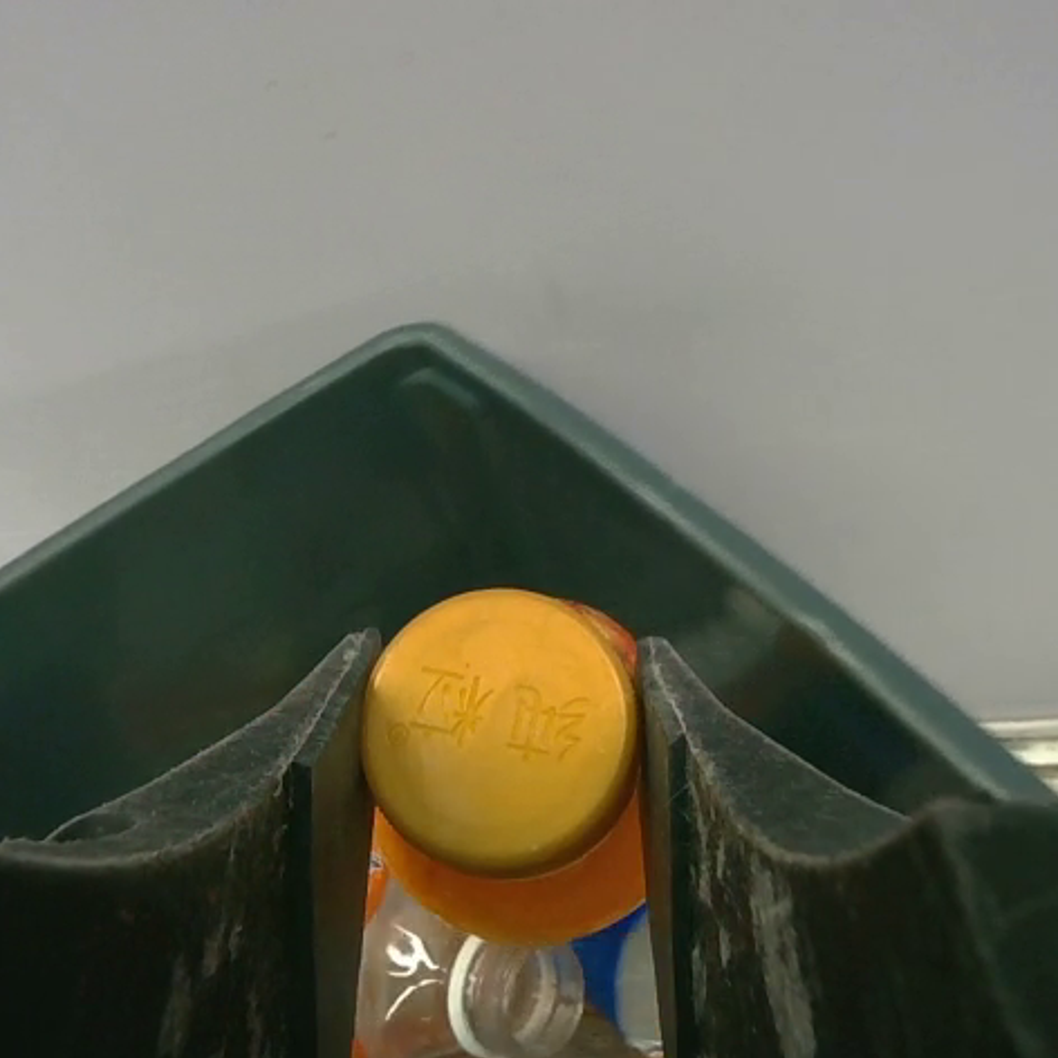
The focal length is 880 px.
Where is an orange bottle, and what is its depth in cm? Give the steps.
Location: (498, 707)
Edges: (366, 772), (637, 764)
Apparent size = √((637 - 366)² + (772 - 764)²) = 271 px
Real size ≈ 3.6 cm
Distance = focal length × real size / apparent size = 880 × 3.6 / 271 = 11.7 cm
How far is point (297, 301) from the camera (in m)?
0.34
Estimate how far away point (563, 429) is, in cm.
25.8
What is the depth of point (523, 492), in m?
0.32
